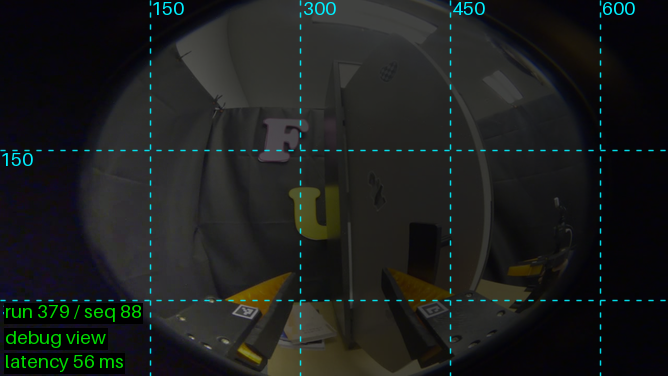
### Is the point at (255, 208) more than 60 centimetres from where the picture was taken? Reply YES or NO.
YES

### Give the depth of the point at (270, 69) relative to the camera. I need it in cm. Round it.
roughly 161 centimetres

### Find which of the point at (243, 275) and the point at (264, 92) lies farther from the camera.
the point at (264, 92)

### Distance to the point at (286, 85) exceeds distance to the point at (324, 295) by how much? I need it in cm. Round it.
roughly 120 centimetres

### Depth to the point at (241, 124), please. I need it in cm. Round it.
roughly 91 centimetres

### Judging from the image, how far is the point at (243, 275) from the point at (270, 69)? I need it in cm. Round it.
roughly 263 centimetres

